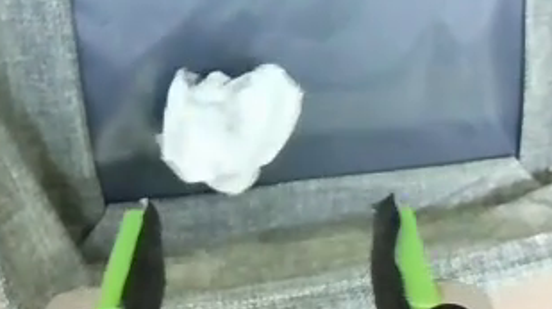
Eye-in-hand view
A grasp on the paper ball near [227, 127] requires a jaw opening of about 5.4 centimetres.
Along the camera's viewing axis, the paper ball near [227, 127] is 27.5 centimetres out.
